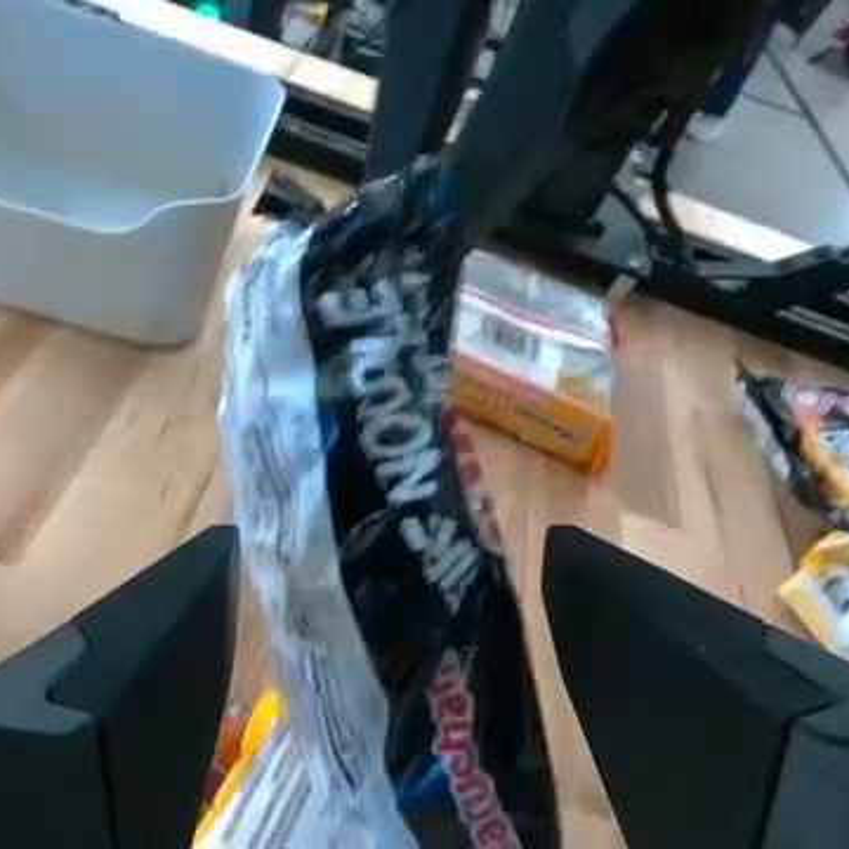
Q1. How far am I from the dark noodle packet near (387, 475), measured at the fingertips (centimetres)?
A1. Approx. 1.6 cm

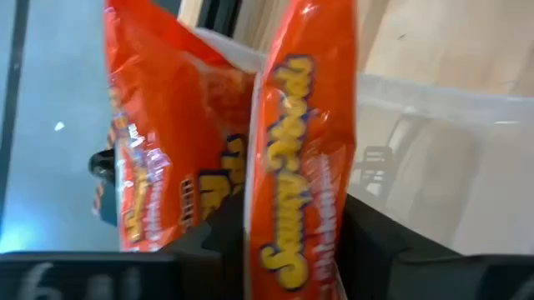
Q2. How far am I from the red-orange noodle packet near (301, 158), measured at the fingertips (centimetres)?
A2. Approx. 4.7 cm

